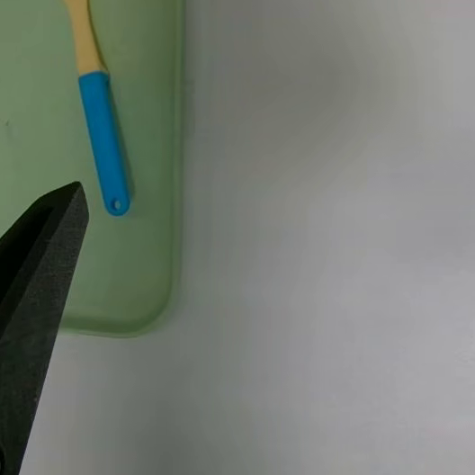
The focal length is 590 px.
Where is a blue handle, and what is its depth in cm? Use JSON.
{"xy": [94, 81], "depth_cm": 30.8}
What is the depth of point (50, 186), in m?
0.33
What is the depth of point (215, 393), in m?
0.33
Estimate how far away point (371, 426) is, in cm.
31.4
